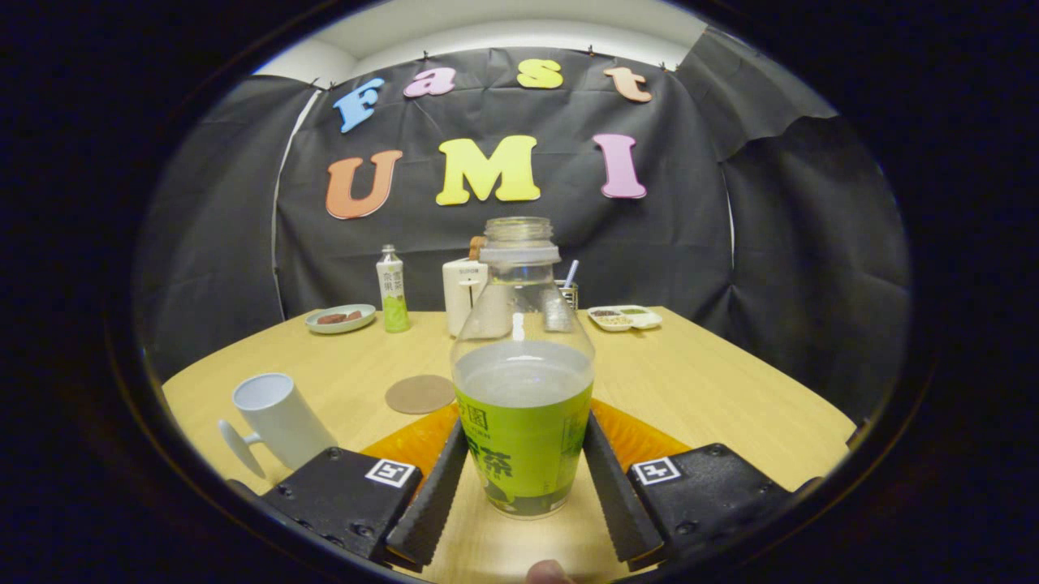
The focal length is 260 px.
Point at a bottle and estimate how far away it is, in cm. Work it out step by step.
Location: (521, 349)
Opposite edges: (452, 367), (592, 367)
Apparent span = 592 - 452 = 140 px
Actual span ≈ 5.8 cm
Depth = focal length · actual span / apparent span = 260 · 5.8 / 140 = 10.8 cm
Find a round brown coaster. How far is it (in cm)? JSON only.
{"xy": [420, 394], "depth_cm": 29.1}
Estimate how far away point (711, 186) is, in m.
0.673
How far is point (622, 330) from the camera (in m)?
0.524
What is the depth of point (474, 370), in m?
0.098
